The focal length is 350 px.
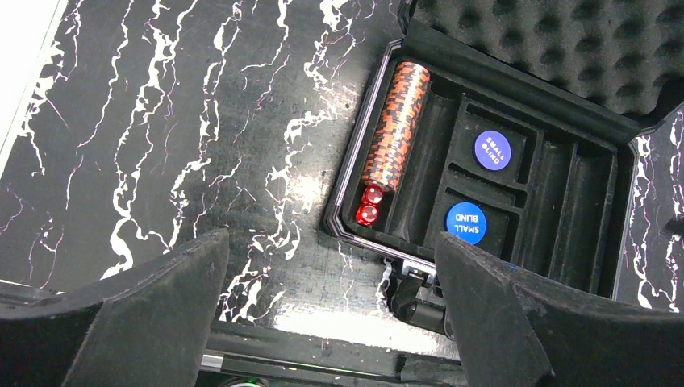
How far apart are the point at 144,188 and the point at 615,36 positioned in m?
0.496

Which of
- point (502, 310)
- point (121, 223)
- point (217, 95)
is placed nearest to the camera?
point (502, 310)

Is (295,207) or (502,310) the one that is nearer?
(502,310)

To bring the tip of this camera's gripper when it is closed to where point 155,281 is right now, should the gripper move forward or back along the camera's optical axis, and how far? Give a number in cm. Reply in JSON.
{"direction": "back", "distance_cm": 6.0}

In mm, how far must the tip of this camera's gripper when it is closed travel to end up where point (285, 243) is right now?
216

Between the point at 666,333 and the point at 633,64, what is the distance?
1.461ft

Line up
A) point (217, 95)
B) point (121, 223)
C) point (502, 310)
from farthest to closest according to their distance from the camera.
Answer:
point (217, 95) > point (121, 223) > point (502, 310)

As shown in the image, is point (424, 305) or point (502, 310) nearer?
point (502, 310)

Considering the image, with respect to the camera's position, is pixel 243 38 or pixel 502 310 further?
pixel 243 38

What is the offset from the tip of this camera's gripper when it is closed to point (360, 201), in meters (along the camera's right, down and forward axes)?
(0.028, -0.013, 0.207)

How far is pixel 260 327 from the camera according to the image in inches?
13.58

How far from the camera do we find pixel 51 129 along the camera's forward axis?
1.078 ft

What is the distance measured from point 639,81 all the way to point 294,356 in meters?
0.470

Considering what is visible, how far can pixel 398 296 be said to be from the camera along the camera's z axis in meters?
0.365

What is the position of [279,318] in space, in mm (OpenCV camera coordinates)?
(-56, 121, 348)

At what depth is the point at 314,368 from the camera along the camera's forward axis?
0.357m

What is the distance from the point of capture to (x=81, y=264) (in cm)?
32.0

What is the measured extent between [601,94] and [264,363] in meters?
0.465

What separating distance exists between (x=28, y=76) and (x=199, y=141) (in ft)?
0.553

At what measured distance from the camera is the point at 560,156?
41.6 cm

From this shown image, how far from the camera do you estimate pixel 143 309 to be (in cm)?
8.5

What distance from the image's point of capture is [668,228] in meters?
0.455

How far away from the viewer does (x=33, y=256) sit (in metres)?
0.313

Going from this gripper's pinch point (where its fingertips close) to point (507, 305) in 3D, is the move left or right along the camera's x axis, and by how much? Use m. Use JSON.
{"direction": "right", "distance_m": 0.047}

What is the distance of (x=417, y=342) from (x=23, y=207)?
1.330 feet

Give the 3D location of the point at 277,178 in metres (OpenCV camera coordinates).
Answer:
(-0.061, -0.019, 0.364)

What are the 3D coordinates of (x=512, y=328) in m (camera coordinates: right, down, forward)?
(0.044, 0.033, 0.087)
